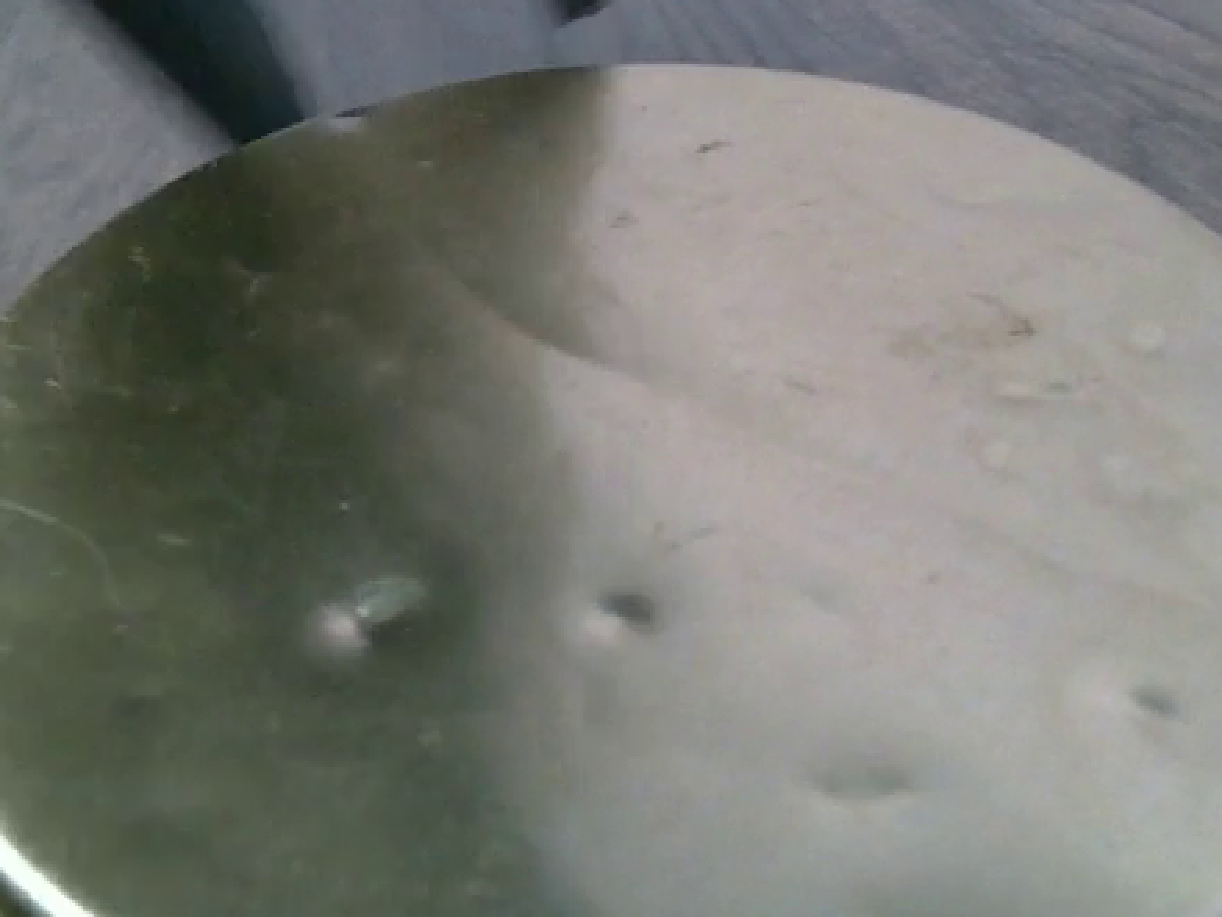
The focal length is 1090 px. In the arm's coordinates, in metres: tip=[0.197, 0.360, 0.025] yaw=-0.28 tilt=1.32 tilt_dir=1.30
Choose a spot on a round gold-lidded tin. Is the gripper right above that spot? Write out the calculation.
Round gold-lidded tin: pixel (662, 571)
Spot straight below the gripper: (640, 797)
Error right in the picture ≈ 0.003 m
Error up in the picture ≈ -0.015 m (measured parallel to the ground, though from here the point appears above the landing spot)
Picture right, in the arm's axes = (cos(yaw), sin(yaw)) = (cos(-0.28), sin(-0.28)) = (0.961, -0.276)
Picture up, in the arm's axes = (-sin(yaw), cos(yaw)) = (0.276, 0.961)
Move = error right * picture right + error up * picture up = 0.003 * (0.961, -0.276) + (-0.015) * (0.276, 0.961) = (-0.001, -0.015) m
Target = tip + move = (0.197, 0.360) + (-0.001, -0.015) = (0.196, 0.345) m
Length of the move = sqrt((-0.001)^2 + (-0.015)^2) = 0.015 m
Lined up (within 0.02 m)? 0.015 < 0.02, so yes
